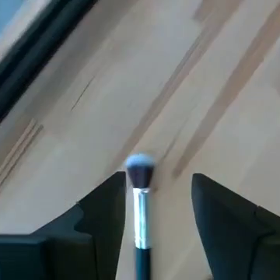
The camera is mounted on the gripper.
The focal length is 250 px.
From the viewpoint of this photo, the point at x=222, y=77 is 20.5 centimeters away.
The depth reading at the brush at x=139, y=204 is 18.7 centimeters.
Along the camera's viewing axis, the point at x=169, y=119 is 20.0 centimeters out.
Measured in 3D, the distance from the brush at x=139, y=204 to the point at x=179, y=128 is 6.6 centimeters.
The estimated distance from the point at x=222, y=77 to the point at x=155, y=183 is 10.2 centimeters.
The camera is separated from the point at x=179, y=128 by 20.0 centimeters.
